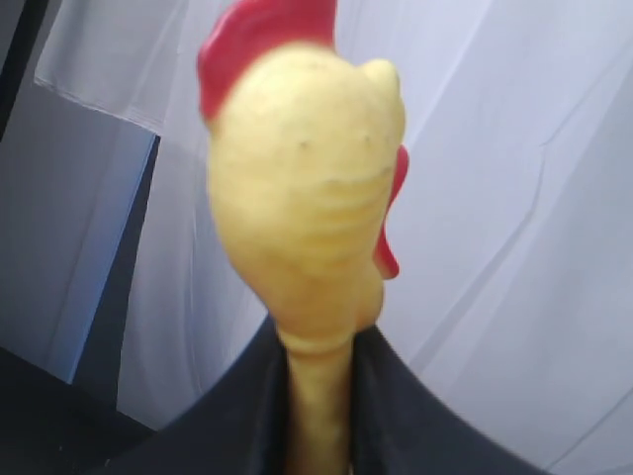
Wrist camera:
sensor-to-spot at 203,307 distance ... 63.8 centimetres
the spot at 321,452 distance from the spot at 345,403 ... 1.1 centimetres
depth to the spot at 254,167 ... 8.6 centimetres
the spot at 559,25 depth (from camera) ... 41.9 centimetres
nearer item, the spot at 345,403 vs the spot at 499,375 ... the spot at 345,403
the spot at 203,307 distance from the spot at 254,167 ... 58.3 centimetres
